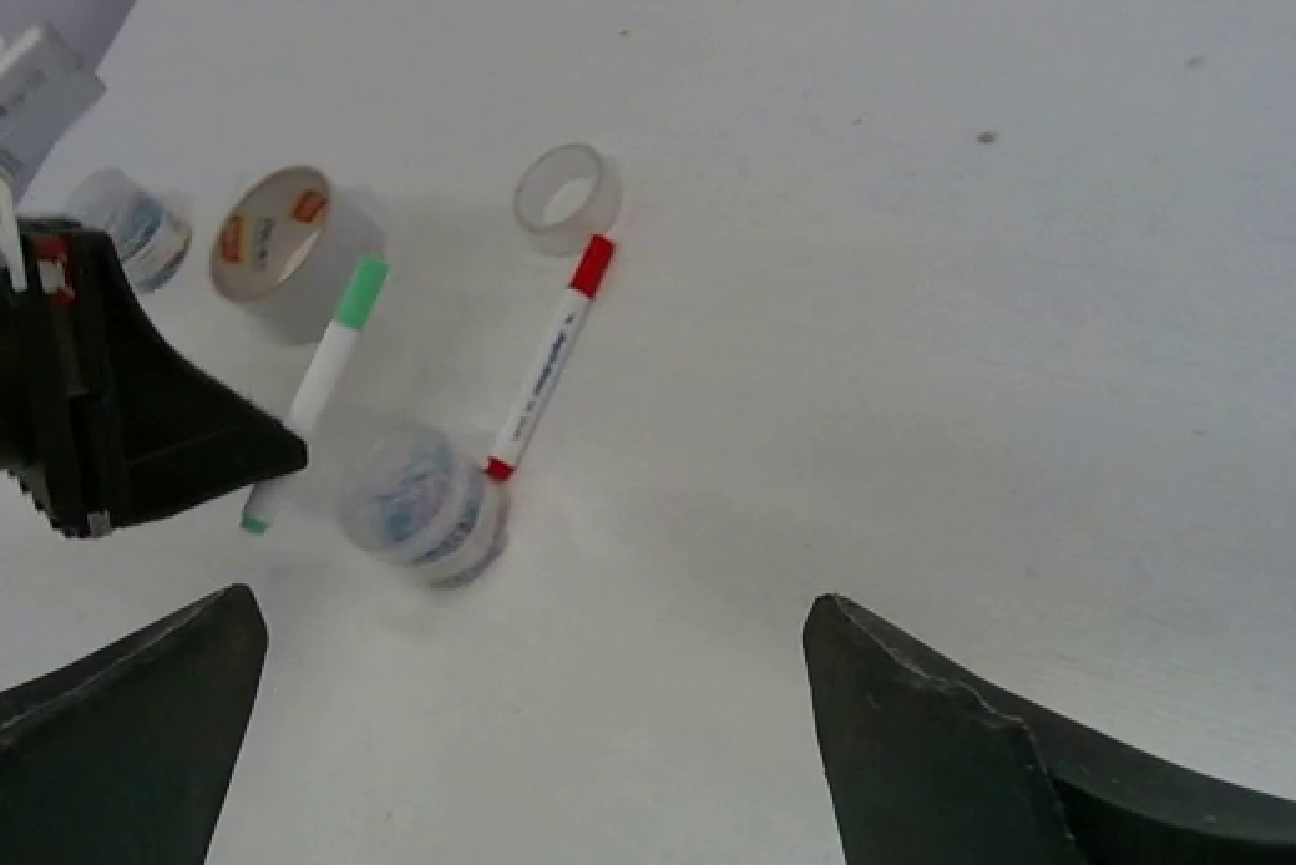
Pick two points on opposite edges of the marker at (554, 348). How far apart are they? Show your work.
True size ≈ 12.5 cm
Edge pixels: (494, 479), (606, 237)
Apparent size = √((606 - 494)² + (479 - 237)²) = 267 px
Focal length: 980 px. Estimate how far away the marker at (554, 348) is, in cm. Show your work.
Distance = focal length · true size / apparent size = 980 · 12.5 / 267 = 45.9 cm
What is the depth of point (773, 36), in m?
0.460
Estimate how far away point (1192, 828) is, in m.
0.061
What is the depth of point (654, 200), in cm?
45.8
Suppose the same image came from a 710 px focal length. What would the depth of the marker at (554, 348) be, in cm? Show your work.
Distance = focal length · true size / apparent size = 710 · 12.5 / 267 = 33.2 cm
